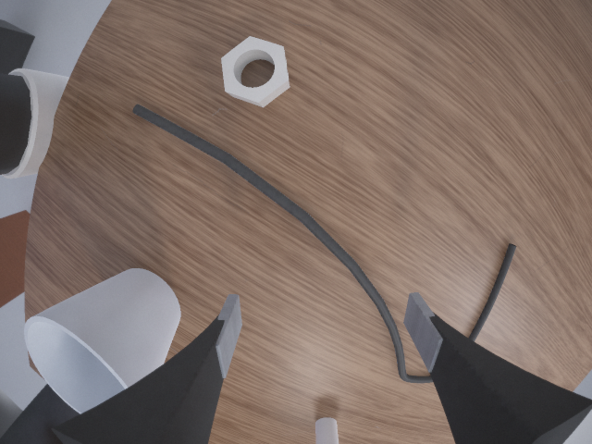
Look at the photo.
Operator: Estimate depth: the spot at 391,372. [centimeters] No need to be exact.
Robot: It's 19cm away.
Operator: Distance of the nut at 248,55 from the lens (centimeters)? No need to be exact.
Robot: Depth: 13cm.
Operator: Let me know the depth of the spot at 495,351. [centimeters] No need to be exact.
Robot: 19cm.
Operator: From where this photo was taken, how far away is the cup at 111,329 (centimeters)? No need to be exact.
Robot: Depth: 10cm.
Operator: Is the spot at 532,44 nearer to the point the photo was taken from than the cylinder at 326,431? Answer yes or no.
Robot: Yes
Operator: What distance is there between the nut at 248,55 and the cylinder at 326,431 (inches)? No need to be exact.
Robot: roughly 11in
